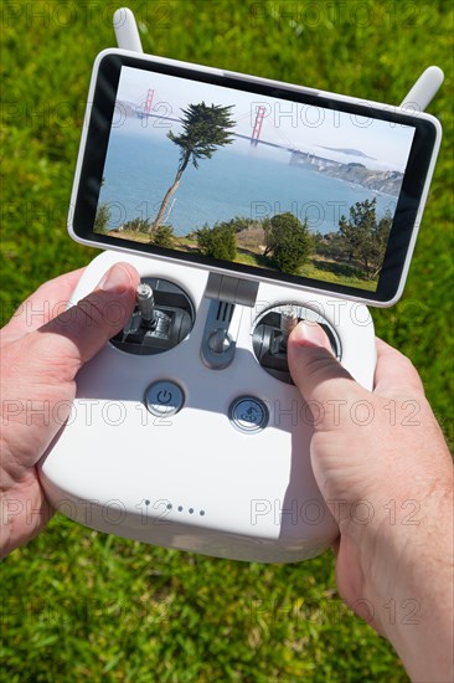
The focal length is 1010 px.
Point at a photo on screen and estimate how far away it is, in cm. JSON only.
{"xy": [251, 178], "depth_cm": 43.0}
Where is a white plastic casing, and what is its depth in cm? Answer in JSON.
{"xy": [200, 436], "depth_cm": 46.6}
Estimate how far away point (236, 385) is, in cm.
48.1
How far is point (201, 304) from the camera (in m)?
0.50
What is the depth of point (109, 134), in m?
0.43
